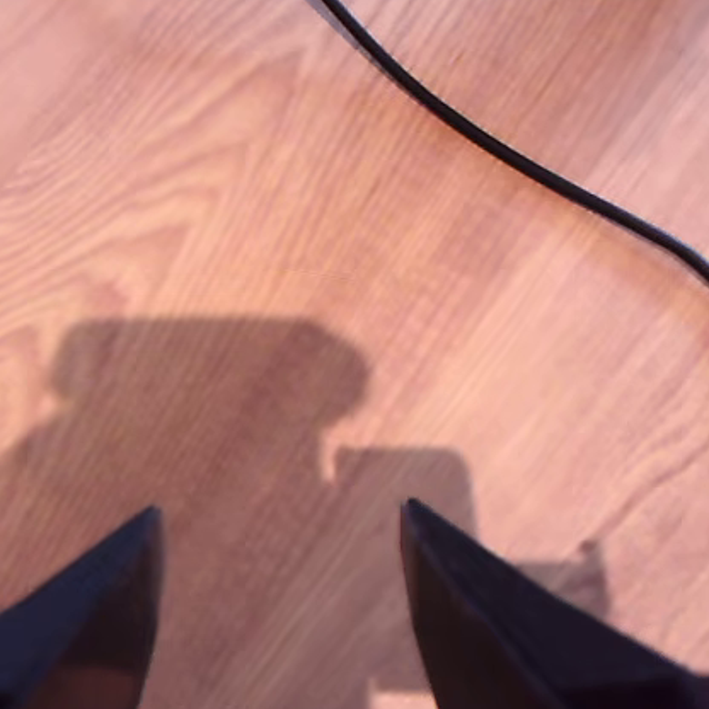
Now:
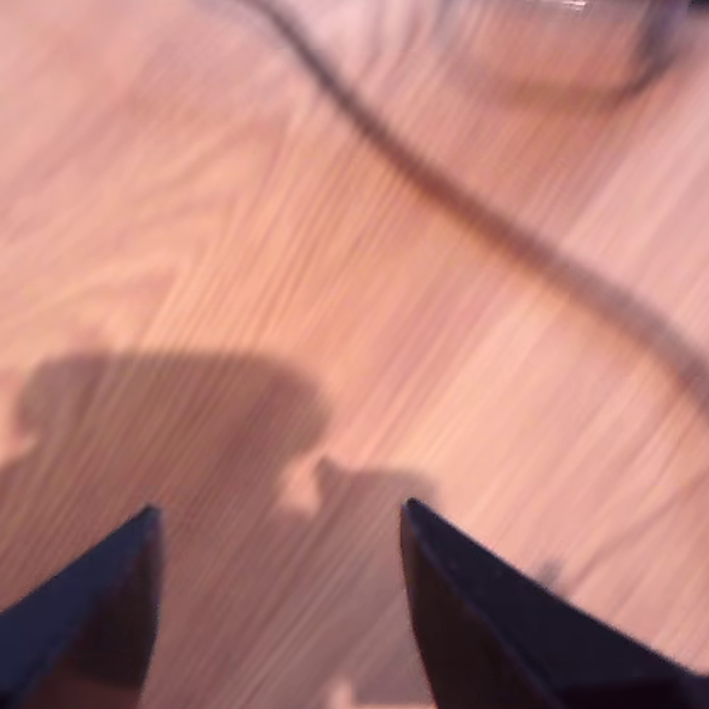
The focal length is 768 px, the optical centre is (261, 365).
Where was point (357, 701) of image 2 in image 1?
hidden
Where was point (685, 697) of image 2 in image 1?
on the gripper
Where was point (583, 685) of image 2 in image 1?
on the gripper
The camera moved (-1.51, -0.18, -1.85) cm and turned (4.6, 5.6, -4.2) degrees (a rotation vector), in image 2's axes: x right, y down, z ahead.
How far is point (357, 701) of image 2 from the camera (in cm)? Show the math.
Same point in image 1: hidden, so can't triangulate
Depth by eye: about 22.7 cm
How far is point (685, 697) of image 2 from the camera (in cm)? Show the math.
Same point in image 1: it moves with the camera, so can't triangulate
Depth by eye: about 5.7 cm
